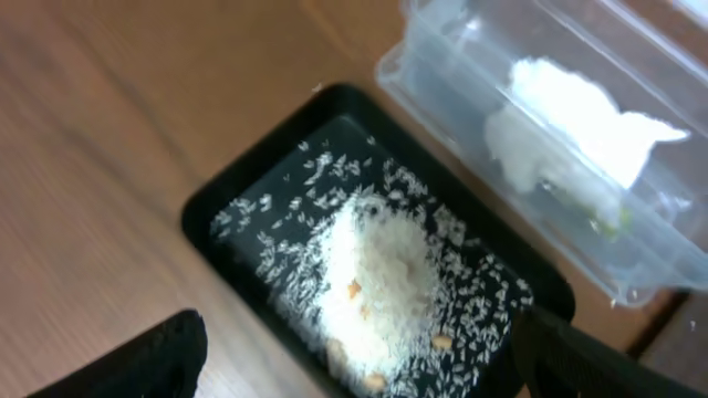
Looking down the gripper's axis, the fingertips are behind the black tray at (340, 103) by 11 inches.
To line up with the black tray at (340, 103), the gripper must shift left.
